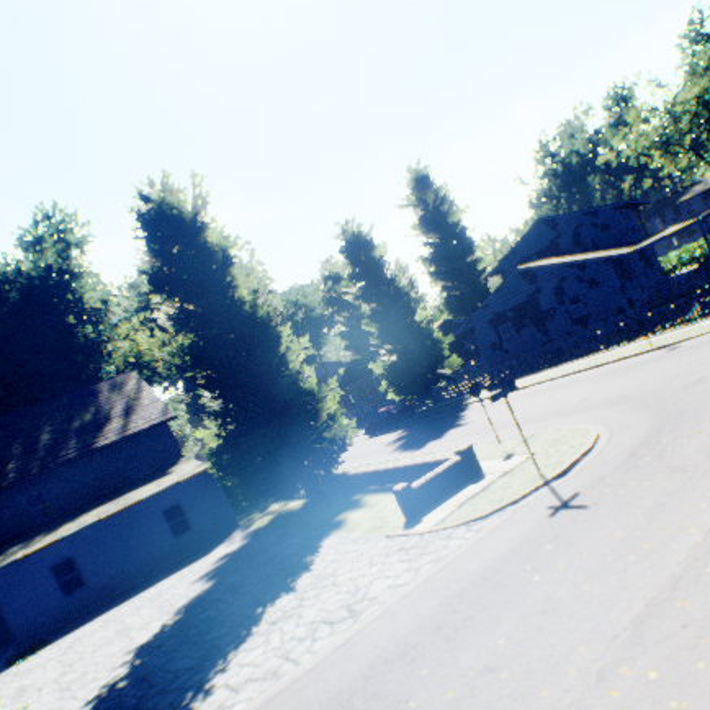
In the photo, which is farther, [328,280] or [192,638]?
[328,280]

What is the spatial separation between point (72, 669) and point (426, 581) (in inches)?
466

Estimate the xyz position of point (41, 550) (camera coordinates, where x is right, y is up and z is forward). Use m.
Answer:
(-13.52, -8.52, 22.13)

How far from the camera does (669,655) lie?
202 inches

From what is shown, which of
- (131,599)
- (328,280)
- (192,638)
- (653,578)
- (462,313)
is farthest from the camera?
(328,280)

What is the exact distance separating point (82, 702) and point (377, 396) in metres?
56.6

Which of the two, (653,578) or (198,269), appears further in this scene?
(198,269)

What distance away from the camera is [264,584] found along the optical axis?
14.2 metres

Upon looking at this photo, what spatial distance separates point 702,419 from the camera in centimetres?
1143

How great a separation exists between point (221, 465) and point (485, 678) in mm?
18054

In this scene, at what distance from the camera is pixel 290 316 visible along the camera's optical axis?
68529 millimetres

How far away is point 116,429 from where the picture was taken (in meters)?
29.9

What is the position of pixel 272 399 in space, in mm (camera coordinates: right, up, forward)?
(-3478, -2005, 22188)

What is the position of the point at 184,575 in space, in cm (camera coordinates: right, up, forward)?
(-694, -901, 2061)

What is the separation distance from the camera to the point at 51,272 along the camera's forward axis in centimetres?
4058

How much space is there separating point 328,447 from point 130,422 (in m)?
14.7

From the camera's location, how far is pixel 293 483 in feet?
72.2

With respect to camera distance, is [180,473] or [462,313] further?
[462,313]

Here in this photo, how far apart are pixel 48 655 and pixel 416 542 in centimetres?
1490

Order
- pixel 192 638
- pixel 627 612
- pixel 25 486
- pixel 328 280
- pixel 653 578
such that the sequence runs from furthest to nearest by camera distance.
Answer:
pixel 328 280
pixel 25 486
pixel 192 638
pixel 653 578
pixel 627 612

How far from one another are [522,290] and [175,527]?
26.8 metres

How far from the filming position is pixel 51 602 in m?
21.8

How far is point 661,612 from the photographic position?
19.1 ft
